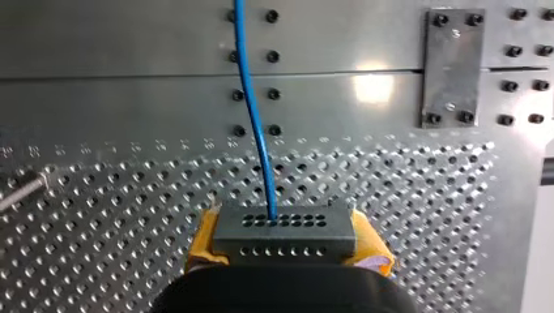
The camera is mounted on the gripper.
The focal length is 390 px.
Is the distance from the camera to pixel (535, 167) smaller than the distance from the camera to pixel (82, 52)? Reply YES or NO.
NO
the depth at pixel (533, 277) (inches)?
18.0
Quick one: depth of pixel (471, 194) (inches)?
14.8
Let me check the distance from pixel (318, 129) to pixel (533, 277). (Unit: inches)
12.9
I'm wondering how far pixel (471, 194) is from pixel (535, 167). (Unit: inches)
2.6
depth from camera for pixel (318, 129)
(Unit: inches)
13.5
depth from camera for pixel (497, 236)
(Unit: inches)
15.3
